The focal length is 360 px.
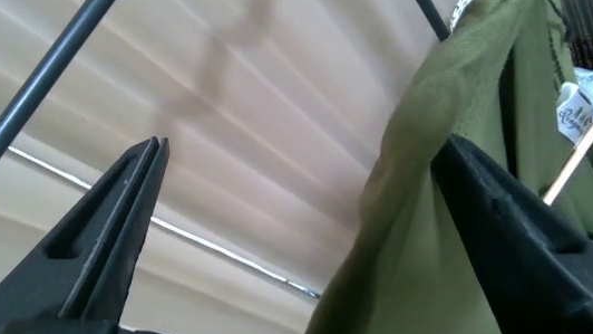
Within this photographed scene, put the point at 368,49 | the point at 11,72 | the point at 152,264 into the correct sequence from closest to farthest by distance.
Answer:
the point at 11,72, the point at 152,264, the point at 368,49

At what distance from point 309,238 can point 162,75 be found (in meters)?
0.542

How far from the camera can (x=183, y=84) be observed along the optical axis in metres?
0.650

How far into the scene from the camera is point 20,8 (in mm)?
486

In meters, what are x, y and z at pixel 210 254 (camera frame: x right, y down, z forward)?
(-0.187, 0.188, 0.772)

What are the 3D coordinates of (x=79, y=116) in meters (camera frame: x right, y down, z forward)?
(-0.353, -0.082, 0.562)

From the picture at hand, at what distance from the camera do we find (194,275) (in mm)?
761

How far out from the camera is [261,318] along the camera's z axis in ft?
2.984

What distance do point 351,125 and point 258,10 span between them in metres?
0.376

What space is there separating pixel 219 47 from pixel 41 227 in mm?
439

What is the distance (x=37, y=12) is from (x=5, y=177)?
0.821 ft

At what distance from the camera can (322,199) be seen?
93.8 cm

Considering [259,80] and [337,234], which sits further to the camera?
[337,234]

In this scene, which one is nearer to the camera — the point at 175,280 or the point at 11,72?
the point at 11,72

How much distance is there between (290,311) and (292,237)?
0.713 feet

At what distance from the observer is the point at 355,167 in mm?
982

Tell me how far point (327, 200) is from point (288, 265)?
0.193 m

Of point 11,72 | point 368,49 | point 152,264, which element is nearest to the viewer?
point 11,72

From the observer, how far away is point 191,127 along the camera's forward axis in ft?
2.231

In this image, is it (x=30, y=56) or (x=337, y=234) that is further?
(x=337, y=234)

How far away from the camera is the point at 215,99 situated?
2.284 ft

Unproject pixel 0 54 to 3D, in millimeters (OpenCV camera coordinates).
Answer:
(-426, -163, 486)

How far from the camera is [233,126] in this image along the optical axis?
735 millimetres
